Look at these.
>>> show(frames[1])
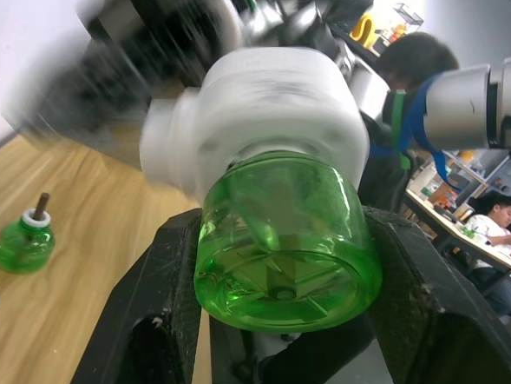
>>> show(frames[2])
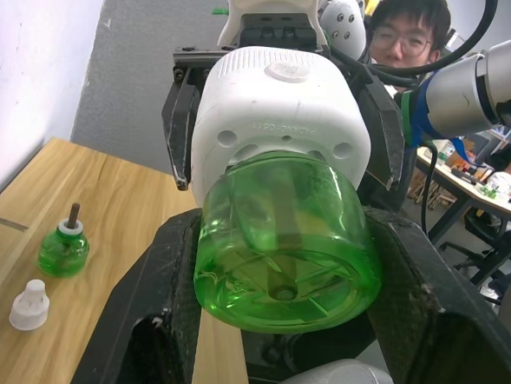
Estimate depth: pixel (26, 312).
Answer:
27.4 centimeters
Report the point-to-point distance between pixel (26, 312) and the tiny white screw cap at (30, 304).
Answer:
0.7 centimeters
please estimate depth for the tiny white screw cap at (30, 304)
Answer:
27.5 centimeters
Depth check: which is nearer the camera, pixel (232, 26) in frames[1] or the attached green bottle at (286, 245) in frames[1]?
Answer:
the attached green bottle at (286, 245) in frames[1]
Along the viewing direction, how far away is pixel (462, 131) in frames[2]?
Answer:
29.3 centimeters
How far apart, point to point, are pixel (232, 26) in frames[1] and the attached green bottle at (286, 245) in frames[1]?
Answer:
12.2 centimeters
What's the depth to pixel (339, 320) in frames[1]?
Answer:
8.3 centimeters
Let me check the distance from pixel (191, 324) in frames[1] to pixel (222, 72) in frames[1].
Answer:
6.9 centimeters
